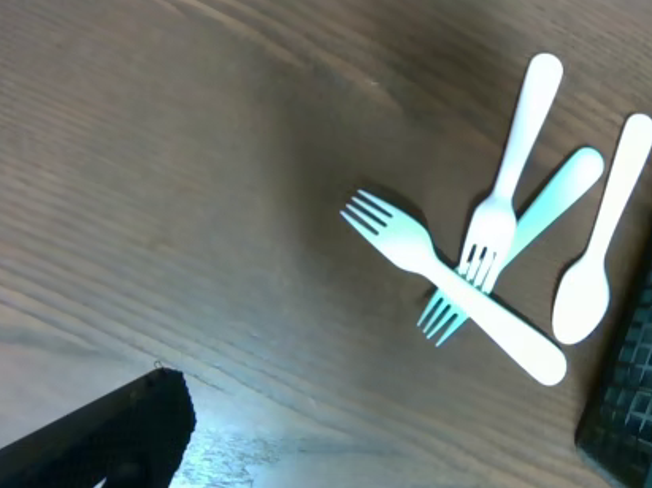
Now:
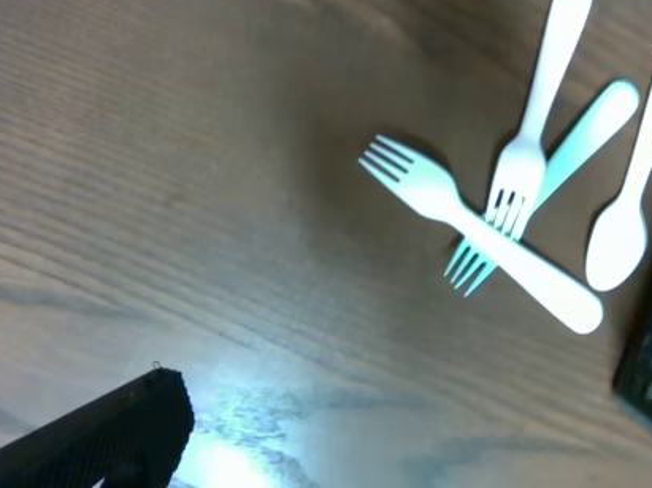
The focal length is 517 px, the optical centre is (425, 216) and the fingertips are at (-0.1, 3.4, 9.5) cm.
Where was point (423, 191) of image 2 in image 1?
[400, 244]
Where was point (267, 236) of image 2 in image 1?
[247, 281]
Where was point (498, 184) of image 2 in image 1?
[472, 240]
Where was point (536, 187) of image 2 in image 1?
[508, 244]
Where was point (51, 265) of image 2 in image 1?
[32, 303]
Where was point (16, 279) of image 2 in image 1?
out of view
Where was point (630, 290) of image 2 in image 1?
[593, 345]
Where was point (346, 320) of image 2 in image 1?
[320, 366]
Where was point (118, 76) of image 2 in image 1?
[113, 123]
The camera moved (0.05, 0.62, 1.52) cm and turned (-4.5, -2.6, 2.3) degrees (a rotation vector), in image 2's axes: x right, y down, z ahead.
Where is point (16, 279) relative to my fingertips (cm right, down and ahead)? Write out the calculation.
In image 1: out of view, so can't triangulate
Estimated depth: about 24.2 cm
Right of the camera: about -19.4 cm
Down from the camera: about 3.0 cm
From the fingertips = (right, down, depth) - fingertips = (-19.4, 3.0, 24.2) - (-0.1, 3.4, 9.5) = (-19.3, -0.4, 14.7) cm
If I closed now, would that point be between the fingertips? no
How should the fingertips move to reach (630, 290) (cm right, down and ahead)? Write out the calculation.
In image 1: (593, 345)
Lens distortion: small
Without the rotation = (593, 345) rotated by (4.5, 2.6, -2.3) degrees = (621, 297)
Shift in x = 621 - 630 = -9 px, too small to triangulate
Estimated depth: about 30.0 cm
Right of the camera = (x - centre x) * depth / focal length = (630 - 425) * 30.0 / 517 = 11.9 cm
Down from the camera = (y - centre y) * depth / focal length = (290 - 216) * 30.0 / 517 = 4.3 cm
From the fingertips = (right, down, depth) - fingertips = (11.9, 4.3, 30.0) - (-0.1, 3.4, 9.5) = (12.0, 0.9, 20.5) cm
If I closed now, would that point be between the fingertips? no
